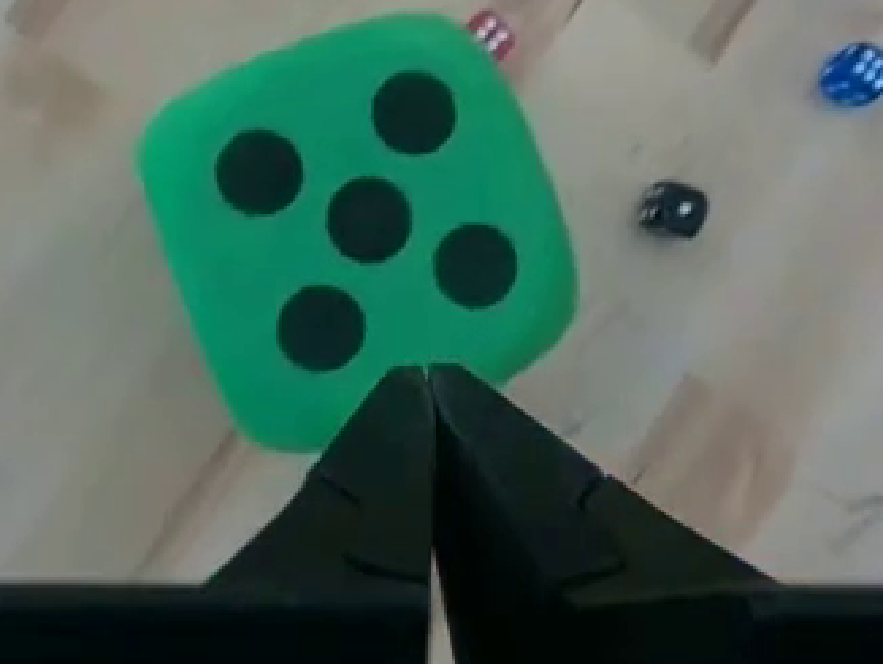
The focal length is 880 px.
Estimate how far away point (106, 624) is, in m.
0.04
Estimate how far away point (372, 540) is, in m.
0.06
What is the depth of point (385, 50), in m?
0.17
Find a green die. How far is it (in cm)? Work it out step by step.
Location: (345, 172)
Opposite edges: (182, 292), (540, 160)
Apparent size = sqrt((540 - 182)^2 + (292 - 160)^2) = 382 px
Real size ≈ 7.6 cm
Depth = focal length * real size / apparent size = 880 * 7.6 / 382 = 17.5 cm
